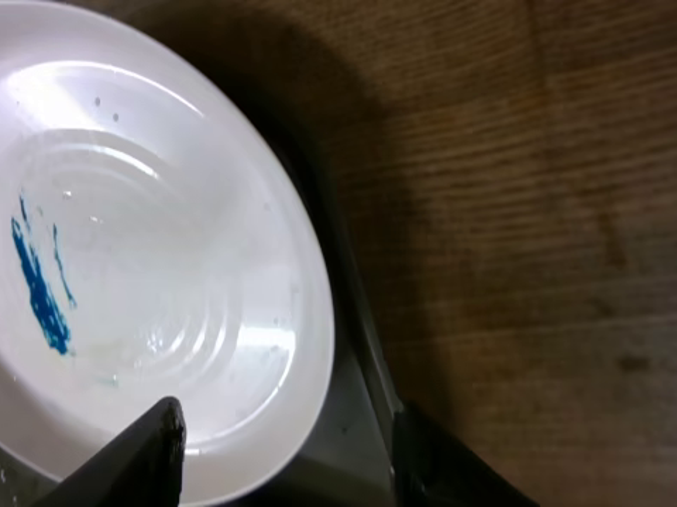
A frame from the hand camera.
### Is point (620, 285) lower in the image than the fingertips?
No.

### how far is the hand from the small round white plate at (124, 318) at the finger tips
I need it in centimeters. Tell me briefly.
roughly 10.4 centimetres

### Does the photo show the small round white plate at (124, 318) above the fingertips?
Yes.

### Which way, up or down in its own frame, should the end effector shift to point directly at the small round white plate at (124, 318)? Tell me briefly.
You'd move down.

